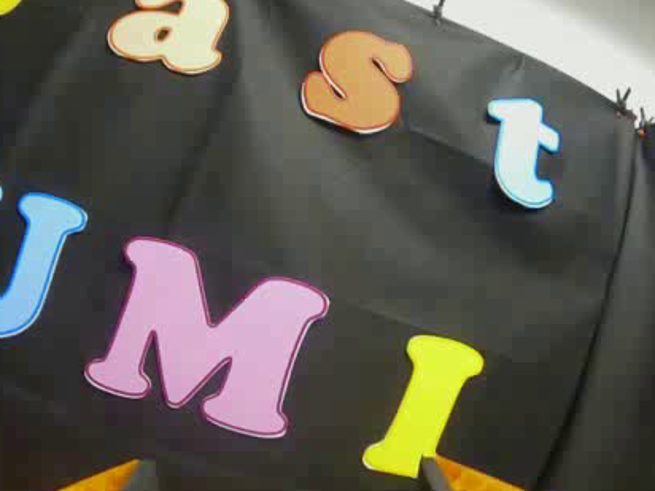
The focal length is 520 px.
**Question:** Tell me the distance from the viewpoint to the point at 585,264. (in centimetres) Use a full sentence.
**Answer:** The point at 585,264 lies at roughly 102.1 centimetres from the camera.

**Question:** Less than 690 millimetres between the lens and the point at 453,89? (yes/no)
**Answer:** No

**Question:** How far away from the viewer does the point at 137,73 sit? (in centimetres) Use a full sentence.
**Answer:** The depth of the point at 137,73 is 89.6 centimetres.

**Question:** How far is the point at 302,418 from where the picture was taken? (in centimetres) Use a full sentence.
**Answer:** From where the picture was taken, the point at 302,418 is about 83.5 centimetres away.

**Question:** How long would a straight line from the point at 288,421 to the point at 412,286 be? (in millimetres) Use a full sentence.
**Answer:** The 3D distance between the point at 288,421 and the point at 412,286 comes to 348 millimetres.

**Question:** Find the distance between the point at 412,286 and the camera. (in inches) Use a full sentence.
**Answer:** The estimated depth of the point at 412,286 from the camera is 36.4 inches.

